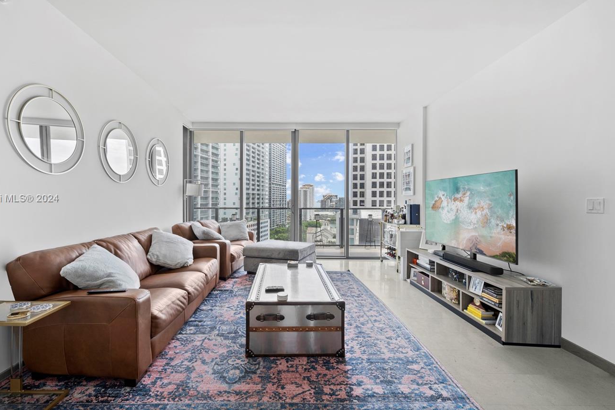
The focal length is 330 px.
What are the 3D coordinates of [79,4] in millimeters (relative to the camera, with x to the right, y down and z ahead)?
(-1783, -1568, 2442)

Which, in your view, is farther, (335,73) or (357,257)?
(357,257)

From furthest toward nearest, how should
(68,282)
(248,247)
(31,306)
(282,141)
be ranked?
(282,141), (248,247), (68,282), (31,306)

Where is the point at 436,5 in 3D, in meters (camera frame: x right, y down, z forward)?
(1.00, -1.56, 2.63)

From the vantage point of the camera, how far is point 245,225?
6105mm

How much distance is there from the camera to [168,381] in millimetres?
2136

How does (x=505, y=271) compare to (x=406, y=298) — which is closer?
(x=505, y=271)

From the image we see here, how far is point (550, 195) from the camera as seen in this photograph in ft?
9.68

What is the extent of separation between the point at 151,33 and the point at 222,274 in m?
3.09

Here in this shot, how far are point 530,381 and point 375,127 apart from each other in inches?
205

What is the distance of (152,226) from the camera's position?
459 centimetres

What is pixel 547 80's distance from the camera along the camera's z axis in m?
2.99

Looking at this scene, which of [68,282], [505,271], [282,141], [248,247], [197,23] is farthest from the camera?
[282,141]

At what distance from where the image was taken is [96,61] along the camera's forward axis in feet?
10.2

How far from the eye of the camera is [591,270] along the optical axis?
8.49 feet

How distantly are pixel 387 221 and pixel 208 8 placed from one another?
480cm

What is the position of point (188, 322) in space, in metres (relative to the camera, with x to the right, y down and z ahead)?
(-1.15, 1.13, 3.12)

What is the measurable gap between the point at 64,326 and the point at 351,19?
310cm

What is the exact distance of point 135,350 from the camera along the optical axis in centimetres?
200

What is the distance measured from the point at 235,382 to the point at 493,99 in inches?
147

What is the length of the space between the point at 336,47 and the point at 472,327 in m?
3.01

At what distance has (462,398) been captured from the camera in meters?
2.07

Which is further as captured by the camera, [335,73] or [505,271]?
[335,73]
